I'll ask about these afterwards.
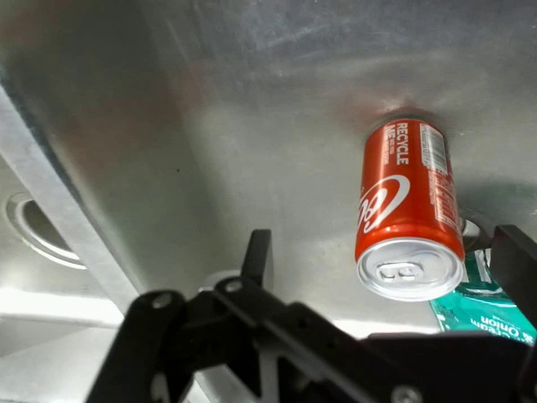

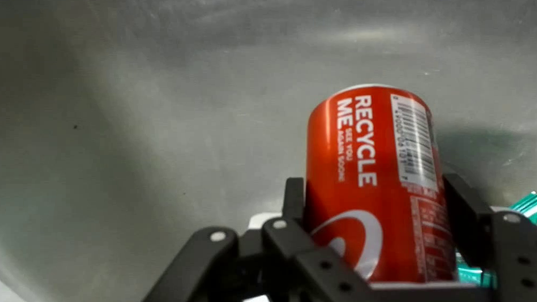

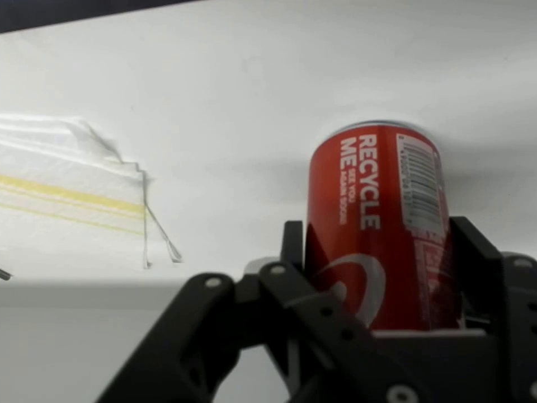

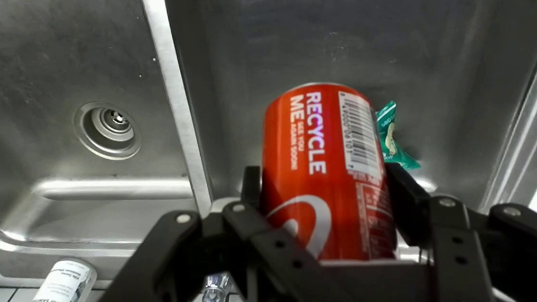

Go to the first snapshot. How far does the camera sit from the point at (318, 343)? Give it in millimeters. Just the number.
83
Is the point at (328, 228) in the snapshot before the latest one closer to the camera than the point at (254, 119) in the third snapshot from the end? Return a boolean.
true
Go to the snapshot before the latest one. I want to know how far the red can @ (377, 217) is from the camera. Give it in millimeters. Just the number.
137
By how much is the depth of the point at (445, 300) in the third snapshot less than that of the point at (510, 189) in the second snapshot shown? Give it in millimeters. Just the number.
135
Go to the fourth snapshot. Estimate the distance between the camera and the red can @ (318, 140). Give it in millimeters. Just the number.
144
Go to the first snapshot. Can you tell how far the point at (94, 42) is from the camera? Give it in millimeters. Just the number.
186
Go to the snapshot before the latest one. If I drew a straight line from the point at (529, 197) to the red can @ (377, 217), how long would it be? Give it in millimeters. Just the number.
106
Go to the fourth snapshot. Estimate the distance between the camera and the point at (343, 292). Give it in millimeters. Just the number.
76
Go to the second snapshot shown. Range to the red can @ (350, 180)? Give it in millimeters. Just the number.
137
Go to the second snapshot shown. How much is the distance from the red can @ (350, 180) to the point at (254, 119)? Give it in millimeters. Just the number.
122
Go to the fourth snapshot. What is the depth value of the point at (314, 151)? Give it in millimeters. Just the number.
142
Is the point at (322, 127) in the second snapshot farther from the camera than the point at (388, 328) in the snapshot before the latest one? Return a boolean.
true
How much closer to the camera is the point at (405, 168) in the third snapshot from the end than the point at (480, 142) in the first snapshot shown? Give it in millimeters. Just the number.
124
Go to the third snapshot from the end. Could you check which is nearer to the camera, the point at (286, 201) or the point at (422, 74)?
point at (286, 201)
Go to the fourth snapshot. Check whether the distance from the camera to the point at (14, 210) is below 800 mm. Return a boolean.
true
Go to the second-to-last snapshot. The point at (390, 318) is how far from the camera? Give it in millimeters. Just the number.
121
